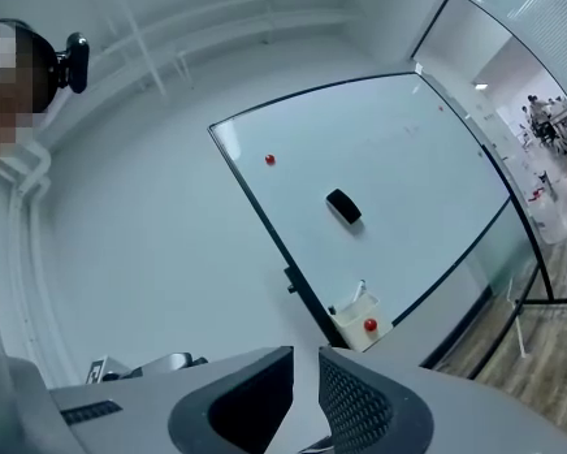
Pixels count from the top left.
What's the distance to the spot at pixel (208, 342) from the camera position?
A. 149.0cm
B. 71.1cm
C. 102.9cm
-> C. 102.9cm
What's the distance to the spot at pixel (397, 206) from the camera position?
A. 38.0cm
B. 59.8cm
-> B. 59.8cm
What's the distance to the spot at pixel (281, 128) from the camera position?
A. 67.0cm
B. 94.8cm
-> A. 67.0cm
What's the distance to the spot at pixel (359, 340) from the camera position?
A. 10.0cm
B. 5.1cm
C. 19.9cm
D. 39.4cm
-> D. 39.4cm
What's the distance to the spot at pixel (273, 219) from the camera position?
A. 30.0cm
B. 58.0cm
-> B. 58.0cm
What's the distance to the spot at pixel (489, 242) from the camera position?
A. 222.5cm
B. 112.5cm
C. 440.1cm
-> B. 112.5cm
